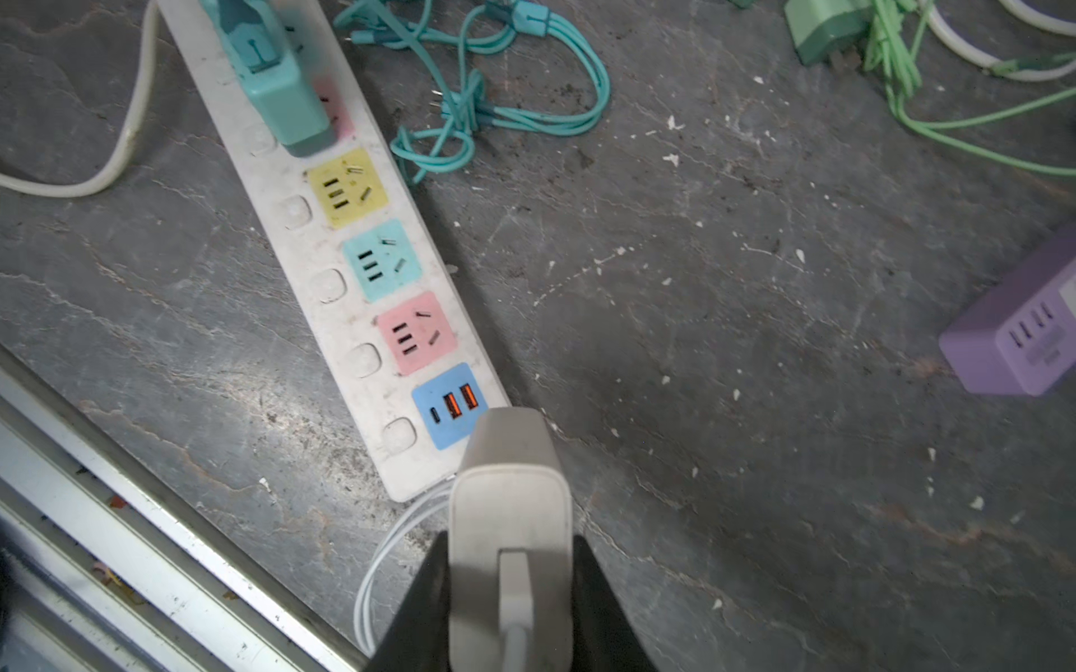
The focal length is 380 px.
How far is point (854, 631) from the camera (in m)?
0.251
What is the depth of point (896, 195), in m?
0.278
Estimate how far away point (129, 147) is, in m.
0.218
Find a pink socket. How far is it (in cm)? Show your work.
Position in the image: (416, 332)
Edges: (402, 304), (432, 363)
Size in pixels = √((432 − 402)² + (363 − 304)²) = 66 px
Actual size ≈ 3.4 cm
Depth = focal length × actual size / size in pixels = 380 × 3.4 / 66 = 19.6 cm
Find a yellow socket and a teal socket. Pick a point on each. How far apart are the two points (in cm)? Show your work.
Yellow socket: at (348, 185), depth ≈ 20.7 cm
Teal socket: at (381, 260), depth ≈ 20.6 cm
Offset in the image plane ≈ 4.3 cm
Depth offset = 20.7 − 20.6 = 0.1 cm
Total distance = √(offset in the image plane² + depth offset²) = √(4.3² + 0.1²) = 4.3 cm
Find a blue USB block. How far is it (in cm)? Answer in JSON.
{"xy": [448, 405], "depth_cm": 20.4}
